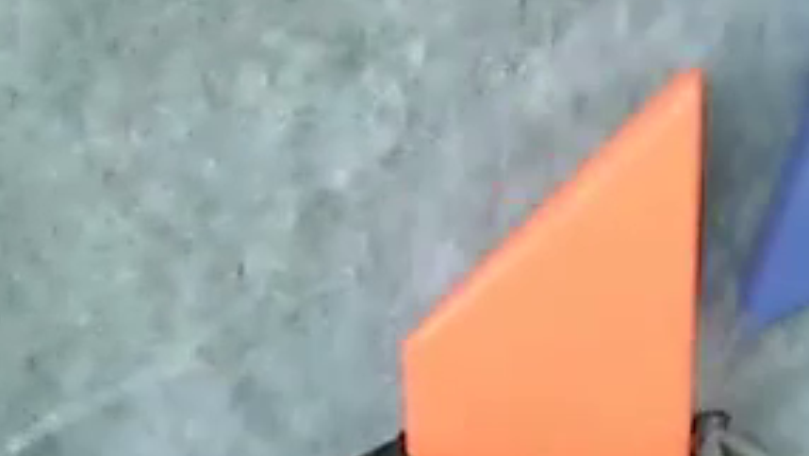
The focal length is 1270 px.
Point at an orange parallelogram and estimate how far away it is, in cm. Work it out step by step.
Location: (550, 372)
Edge pixels: (406, 420), (688, 431)
Apparent span = √((688 - 406)² + (431 - 420)²) = 282 px
Real span ≈ 2.4 cm
Depth = focal length · real span / apparent span = 1270 · 2.4 / 282 = 10.8 cm
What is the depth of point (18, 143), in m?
0.105
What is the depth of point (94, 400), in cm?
11.4
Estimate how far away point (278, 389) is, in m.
0.113
